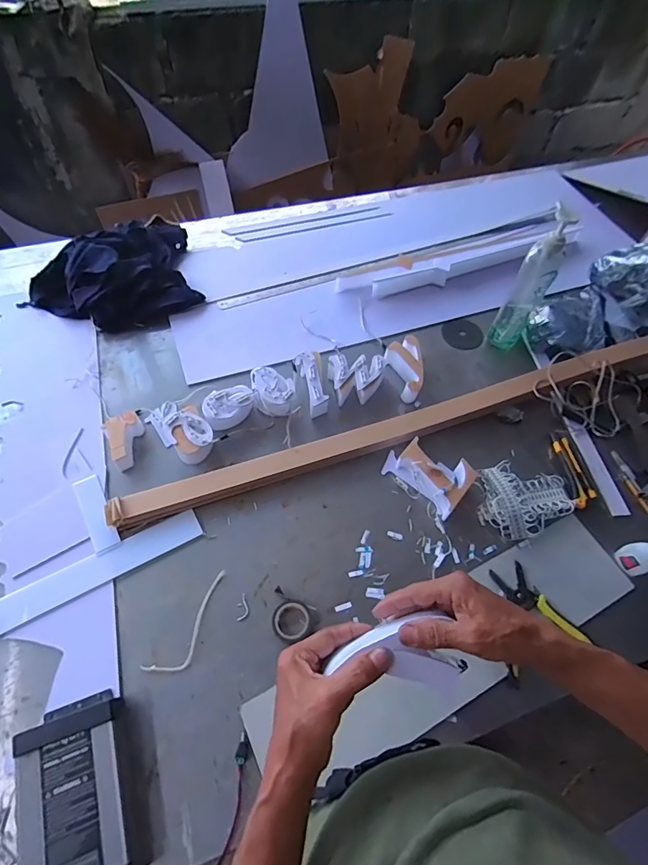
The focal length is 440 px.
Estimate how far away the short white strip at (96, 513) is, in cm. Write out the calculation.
Edges: (84, 478), (109, 549)
Real size ≈ 12.2 cm
Size in the image = √((109 - 84)² + (549 - 478)²) = 75 px
Distance from the camera = focal length × real size / size in the image = 440 × 12.2 / 75 = 71.6 cm
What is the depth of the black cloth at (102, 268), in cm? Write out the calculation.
Edges: (21, 306), (178, 262)
Real size ≈ 36.2 cm
Size in the image = √((178 - 21)² + (306 - 262)²) = 163 px
Distance from the camera = focal length × real size / size in the image = 440 × 36.2 / 163 = 97.7 cm
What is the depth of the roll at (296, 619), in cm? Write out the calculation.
Edges: (290, 599), (290, 645)
Real size ≈ 6.7 cm
Size in the image = 645 - 599 = 46 px
Distance from the camera = focal length × real size / size in the image = 440 × 6.7 / 46 = 64.1 cm
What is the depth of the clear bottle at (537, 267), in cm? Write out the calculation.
Edges: (571, 215), (494, 347)
Real size ≈ 29.7 cm
Size in the image = √((571 - 494)² + (347 - 215)²) = 153 px
Distance from the camera = focal length × real size / size in the image = 440 × 29.7 / 153 = 85.4 cm
